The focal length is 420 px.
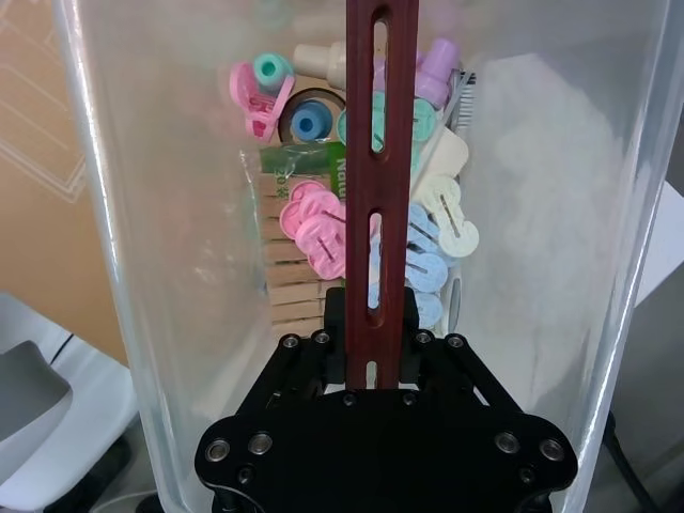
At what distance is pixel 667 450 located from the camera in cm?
117.7

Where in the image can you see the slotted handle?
(381, 160)

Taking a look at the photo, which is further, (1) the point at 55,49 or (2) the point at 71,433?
(2) the point at 71,433

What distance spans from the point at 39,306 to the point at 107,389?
36.9 centimetres

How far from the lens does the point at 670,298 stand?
108.7 centimetres

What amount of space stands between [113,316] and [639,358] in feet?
4.182

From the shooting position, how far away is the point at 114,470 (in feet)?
3.787

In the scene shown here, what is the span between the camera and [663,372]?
112.7 centimetres

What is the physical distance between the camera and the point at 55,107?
16.30 inches

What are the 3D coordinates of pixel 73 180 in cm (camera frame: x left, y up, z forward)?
(27.9, 8.1, 43.4)

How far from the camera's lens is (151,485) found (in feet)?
3.827

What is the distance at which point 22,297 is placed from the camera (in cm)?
46.6

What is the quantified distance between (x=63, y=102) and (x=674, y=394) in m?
1.490

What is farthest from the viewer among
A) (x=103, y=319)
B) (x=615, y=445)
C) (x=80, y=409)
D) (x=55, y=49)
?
(x=615, y=445)

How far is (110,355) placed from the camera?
49.1 cm

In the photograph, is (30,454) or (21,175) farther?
(30,454)

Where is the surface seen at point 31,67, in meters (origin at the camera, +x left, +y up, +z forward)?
(0.299, 0.184, 0.402)

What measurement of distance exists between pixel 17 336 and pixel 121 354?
252 mm
